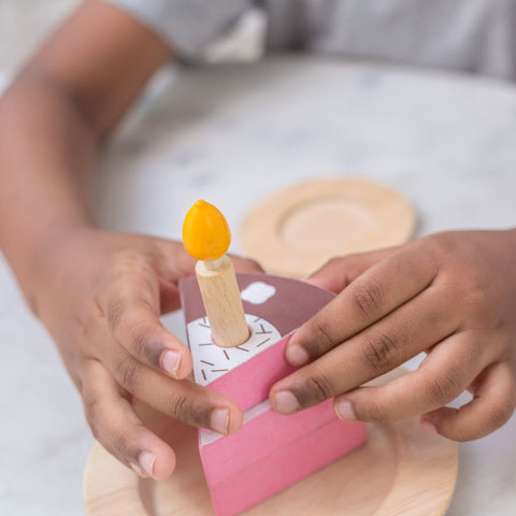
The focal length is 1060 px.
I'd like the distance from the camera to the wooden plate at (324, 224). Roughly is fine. 54 centimetres
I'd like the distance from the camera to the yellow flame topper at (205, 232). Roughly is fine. 34 centimetres
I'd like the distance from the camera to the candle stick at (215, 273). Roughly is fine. 35 centimetres
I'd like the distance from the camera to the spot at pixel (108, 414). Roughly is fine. 39 centimetres
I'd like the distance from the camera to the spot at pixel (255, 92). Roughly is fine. 67 centimetres
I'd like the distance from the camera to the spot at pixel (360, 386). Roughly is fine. 39 centimetres
